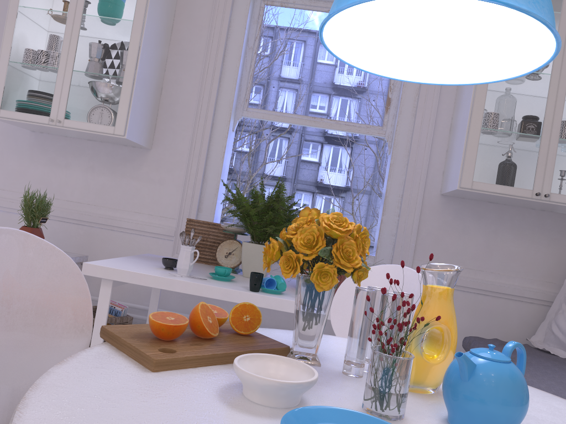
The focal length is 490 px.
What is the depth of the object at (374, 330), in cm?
106.4
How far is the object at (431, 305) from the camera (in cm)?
102.8
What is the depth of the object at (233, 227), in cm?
262.0
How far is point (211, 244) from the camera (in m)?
2.715
